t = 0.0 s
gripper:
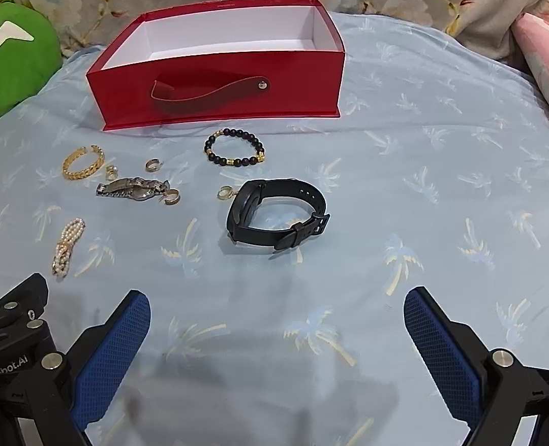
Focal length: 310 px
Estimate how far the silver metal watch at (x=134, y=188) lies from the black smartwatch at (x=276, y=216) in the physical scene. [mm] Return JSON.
{"answer_mm": 151}
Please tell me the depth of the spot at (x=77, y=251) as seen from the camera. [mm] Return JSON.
{"answer_mm": 256}
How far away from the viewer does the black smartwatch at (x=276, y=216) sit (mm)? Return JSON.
{"answer_mm": 282}
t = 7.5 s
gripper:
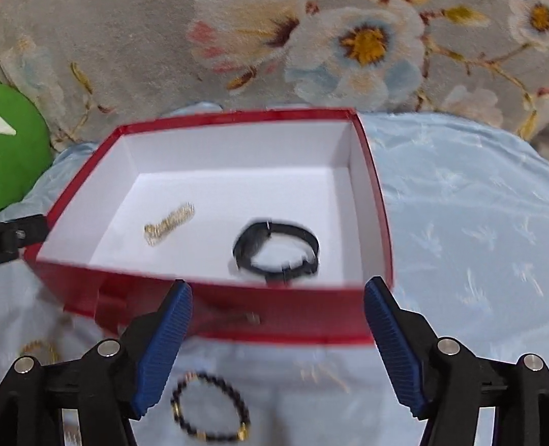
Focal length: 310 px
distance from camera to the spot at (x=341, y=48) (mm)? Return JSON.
{"answer_mm": 397}
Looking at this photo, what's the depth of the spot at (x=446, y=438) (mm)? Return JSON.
{"answer_mm": 46}
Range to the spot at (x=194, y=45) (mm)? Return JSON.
{"answer_mm": 404}
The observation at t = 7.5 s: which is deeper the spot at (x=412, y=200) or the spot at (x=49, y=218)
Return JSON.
{"answer": "spot at (x=412, y=200)"}
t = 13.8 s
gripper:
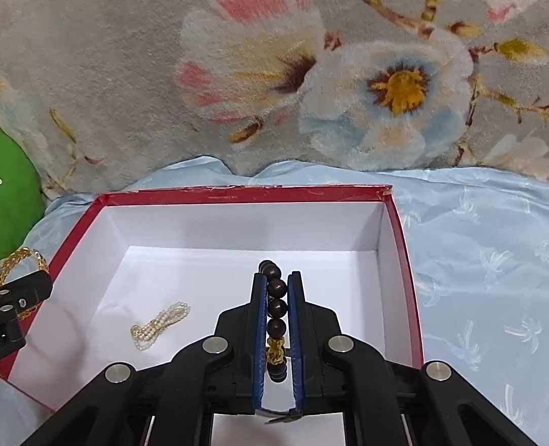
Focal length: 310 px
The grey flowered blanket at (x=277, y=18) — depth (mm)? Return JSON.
{"answer_mm": 263}
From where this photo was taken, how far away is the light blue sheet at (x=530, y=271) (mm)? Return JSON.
{"answer_mm": 275}
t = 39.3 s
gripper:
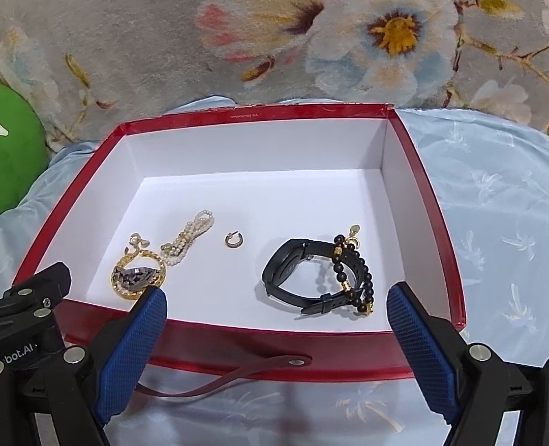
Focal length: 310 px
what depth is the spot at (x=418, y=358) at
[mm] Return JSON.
{"answer_mm": 83}
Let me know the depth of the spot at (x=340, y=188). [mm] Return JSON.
{"answer_mm": 352}
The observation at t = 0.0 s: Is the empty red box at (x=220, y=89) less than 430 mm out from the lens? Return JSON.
{"answer": true}
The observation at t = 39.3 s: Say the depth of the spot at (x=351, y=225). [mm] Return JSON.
{"answer_mm": 316}
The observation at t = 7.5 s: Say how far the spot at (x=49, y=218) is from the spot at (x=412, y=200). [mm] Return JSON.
{"answer_mm": 430}
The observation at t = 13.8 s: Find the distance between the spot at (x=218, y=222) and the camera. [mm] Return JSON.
{"answer_mm": 334}
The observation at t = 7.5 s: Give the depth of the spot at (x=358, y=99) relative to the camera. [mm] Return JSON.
{"answer_mm": 465}
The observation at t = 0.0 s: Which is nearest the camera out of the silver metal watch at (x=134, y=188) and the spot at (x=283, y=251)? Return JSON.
{"answer": "spot at (x=283, y=251)"}
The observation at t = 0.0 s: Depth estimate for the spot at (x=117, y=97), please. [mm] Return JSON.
{"answer_mm": 347}
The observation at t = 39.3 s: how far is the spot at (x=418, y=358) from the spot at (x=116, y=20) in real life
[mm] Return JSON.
{"answer_mm": 477}
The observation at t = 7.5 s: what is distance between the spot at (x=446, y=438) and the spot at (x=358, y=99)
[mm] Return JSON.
{"answer_mm": 494}
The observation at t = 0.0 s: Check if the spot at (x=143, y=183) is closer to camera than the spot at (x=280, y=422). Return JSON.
{"answer": false}
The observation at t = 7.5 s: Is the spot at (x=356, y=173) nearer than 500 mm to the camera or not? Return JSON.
{"answer": true}
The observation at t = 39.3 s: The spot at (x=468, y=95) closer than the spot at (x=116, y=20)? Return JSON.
{"answer": false}
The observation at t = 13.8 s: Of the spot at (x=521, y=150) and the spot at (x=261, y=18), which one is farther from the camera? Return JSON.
{"answer": "spot at (x=521, y=150)"}
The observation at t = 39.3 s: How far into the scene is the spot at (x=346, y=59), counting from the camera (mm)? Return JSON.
{"answer_mm": 378}
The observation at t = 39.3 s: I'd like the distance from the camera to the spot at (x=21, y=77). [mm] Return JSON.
{"answer_mm": 392}
